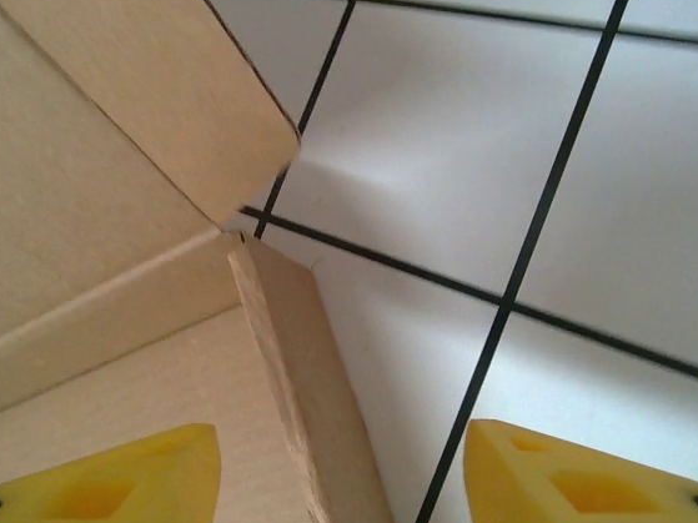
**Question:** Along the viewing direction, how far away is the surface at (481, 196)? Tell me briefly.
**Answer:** 175mm from the camera.

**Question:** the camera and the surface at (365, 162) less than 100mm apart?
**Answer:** Nope

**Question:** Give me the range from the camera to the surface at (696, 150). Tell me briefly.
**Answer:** Roughly 156mm.

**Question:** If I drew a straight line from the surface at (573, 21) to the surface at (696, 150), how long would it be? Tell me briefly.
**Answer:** roughly 61mm

